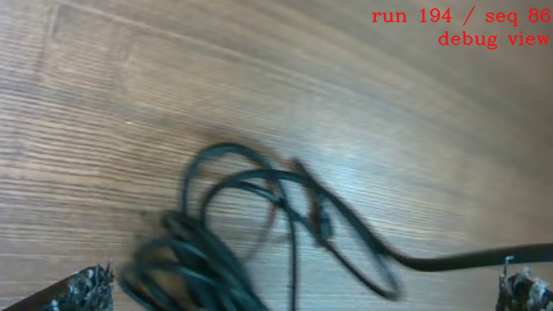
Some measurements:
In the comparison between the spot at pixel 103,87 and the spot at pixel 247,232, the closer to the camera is the spot at pixel 103,87.
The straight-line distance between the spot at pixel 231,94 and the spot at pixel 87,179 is 100 mm.
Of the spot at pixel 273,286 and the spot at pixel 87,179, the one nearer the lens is the spot at pixel 87,179.
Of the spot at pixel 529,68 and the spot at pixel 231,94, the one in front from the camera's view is the spot at pixel 231,94.
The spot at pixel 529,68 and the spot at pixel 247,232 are 379 mm apart.
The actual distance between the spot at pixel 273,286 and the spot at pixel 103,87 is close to 184 mm.
